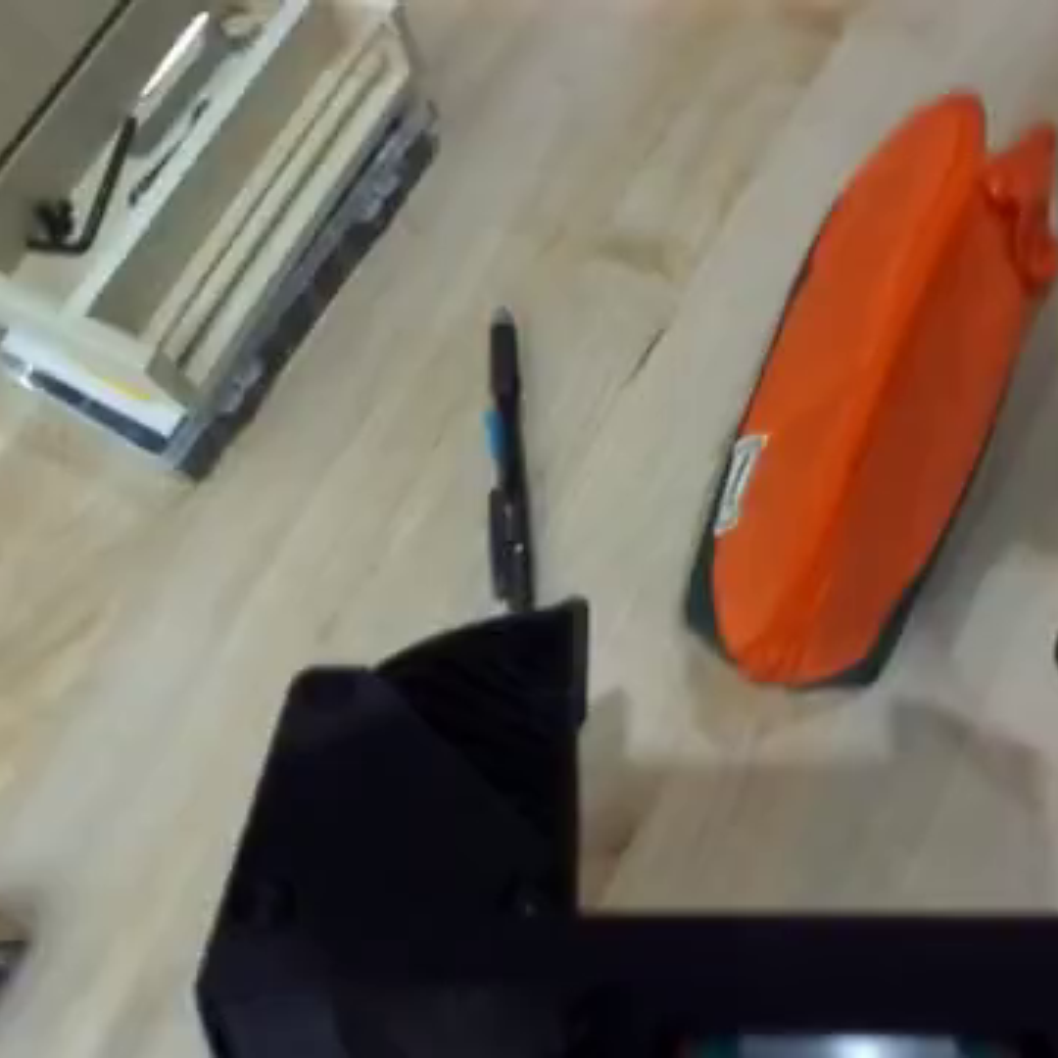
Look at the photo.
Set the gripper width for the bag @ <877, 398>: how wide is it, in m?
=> 0.082 m
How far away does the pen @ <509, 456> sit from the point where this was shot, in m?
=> 0.427 m
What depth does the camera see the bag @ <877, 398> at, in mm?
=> 327 mm
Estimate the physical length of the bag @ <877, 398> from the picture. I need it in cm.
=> 19.2 cm
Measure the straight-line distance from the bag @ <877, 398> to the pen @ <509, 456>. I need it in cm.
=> 15.6 cm
